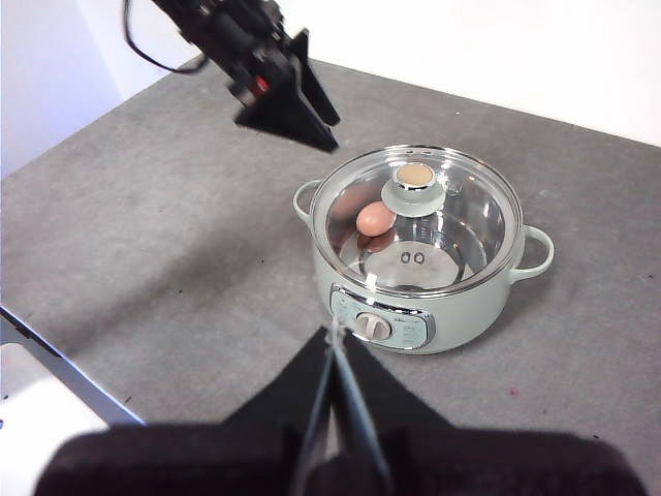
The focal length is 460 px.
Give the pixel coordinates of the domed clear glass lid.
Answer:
[415, 219]

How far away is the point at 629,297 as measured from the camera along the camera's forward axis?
587 millimetres

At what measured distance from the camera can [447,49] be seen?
0.859m

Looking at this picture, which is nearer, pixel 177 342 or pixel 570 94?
pixel 177 342

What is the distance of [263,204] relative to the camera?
0.757 m

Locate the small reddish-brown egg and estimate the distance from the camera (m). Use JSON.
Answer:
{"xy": [374, 219], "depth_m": 0.607}

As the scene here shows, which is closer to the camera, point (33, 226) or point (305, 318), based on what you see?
point (305, 318)

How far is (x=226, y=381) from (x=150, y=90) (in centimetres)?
73.5

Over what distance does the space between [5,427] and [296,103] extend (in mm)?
510

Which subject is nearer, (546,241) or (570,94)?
(546,241)

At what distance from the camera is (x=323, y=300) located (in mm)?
575

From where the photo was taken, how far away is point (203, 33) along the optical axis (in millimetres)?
374

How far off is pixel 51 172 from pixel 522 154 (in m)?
0.834

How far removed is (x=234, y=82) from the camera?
1.322 feet

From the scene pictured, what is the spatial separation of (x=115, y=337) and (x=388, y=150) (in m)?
0.433

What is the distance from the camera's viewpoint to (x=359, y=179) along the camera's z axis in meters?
0.601

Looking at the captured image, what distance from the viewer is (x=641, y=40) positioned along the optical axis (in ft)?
2.205

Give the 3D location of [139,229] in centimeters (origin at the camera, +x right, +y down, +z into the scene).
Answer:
(-31.5, -2.7, 74.0)

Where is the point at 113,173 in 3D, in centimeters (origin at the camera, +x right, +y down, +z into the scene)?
(-40.5, -13.2, 83.9)
